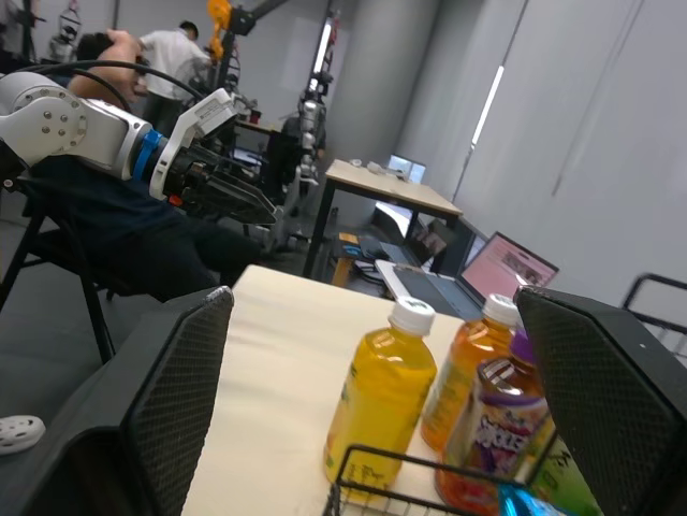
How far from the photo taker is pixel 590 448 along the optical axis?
76 millimetres

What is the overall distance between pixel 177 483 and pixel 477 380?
0.962ft

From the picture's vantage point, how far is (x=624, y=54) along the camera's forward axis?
1.179 meters

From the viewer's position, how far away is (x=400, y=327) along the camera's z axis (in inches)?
11.76

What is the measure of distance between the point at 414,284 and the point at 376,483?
969 mm

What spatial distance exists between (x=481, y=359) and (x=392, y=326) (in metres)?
0.100

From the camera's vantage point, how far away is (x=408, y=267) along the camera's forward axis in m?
1.414

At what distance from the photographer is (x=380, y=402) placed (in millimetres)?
297

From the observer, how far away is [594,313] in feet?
0.253

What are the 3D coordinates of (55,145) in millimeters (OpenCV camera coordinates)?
(-246, -98, 349)

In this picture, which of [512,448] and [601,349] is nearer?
[601,349]

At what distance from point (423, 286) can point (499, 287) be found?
0.708 ft

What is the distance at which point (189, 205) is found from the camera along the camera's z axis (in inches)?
15.77

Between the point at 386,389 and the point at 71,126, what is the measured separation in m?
0.337

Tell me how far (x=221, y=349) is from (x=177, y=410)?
0.083 feet

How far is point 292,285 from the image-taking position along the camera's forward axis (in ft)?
2.240

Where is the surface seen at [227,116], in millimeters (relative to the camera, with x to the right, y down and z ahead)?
(-108, -131, 378)

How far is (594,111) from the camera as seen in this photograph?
1.259 metres

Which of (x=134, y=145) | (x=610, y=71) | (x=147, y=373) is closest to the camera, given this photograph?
(x=147, y=373)

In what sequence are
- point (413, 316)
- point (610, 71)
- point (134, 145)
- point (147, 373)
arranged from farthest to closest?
1. point (610, 71)
2. point (134, 145)
3. point (413, 316)
4. point (147, 373)

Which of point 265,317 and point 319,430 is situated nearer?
point 319,430

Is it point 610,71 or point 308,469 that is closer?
point 308,469

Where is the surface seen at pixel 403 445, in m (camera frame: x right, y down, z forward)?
(0.042, 0.137, 0.312)
